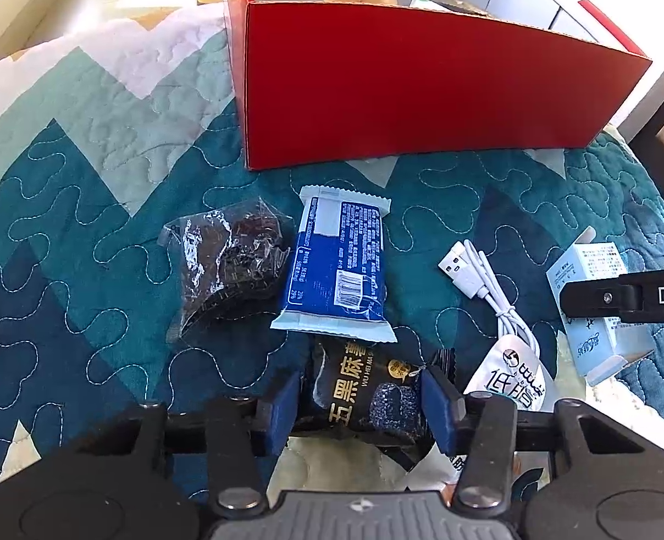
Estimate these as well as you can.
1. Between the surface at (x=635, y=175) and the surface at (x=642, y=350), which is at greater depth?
The surface at (x=635, y=175).
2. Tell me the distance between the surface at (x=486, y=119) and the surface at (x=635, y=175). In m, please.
0.183 m.
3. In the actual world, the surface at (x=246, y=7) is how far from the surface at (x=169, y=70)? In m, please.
0.168 m.
